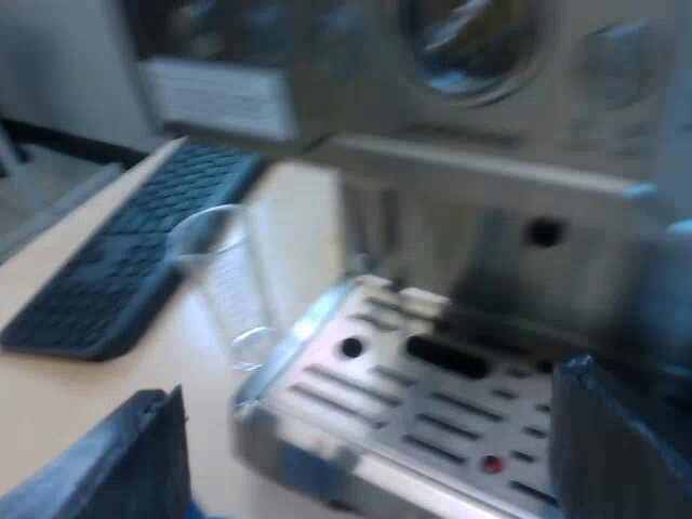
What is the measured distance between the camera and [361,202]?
1.322ft

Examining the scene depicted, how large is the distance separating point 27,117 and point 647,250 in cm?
237.4

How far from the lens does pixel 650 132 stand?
17.0 cm

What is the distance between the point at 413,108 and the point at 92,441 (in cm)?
15.0

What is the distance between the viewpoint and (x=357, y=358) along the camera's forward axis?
1.323ft

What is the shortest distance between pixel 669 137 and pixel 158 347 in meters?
0.438

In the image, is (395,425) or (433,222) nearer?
(395,425)

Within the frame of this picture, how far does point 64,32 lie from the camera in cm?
187.4

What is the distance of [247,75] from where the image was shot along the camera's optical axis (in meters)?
0.239

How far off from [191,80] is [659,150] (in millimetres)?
172

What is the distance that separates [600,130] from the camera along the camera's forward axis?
0.177 meters

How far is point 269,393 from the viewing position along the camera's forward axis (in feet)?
1.297

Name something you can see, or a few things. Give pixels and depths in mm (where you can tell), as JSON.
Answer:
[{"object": "dark keyboard", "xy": [130, 260], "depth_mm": 593}, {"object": "measuring glass", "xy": [222, 281]}, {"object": "espresso machine", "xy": [487, 130], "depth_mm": 195}]

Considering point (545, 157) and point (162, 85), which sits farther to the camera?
point (162, 85)

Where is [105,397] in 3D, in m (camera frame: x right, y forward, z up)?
(-0.186, 0.496, -0.094)

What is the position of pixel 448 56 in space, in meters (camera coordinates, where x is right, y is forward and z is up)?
(0.027, 0.191, 0.062)

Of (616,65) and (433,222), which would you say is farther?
(433,222)

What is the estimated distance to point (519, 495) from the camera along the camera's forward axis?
321 mm
